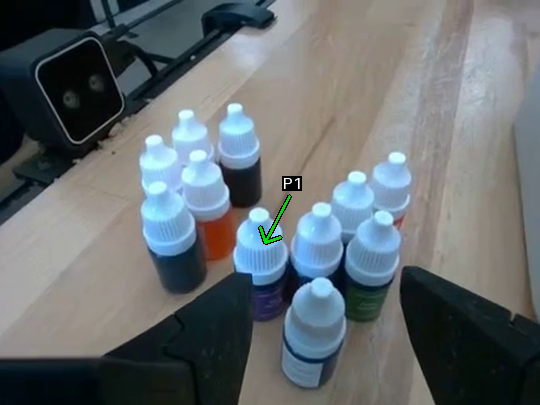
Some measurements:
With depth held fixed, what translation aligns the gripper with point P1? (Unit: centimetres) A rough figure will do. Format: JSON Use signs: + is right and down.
{"right_cm": -2, "down_cm": -1}
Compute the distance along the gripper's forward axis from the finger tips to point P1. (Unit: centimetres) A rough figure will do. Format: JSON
{"result_cm": 1}
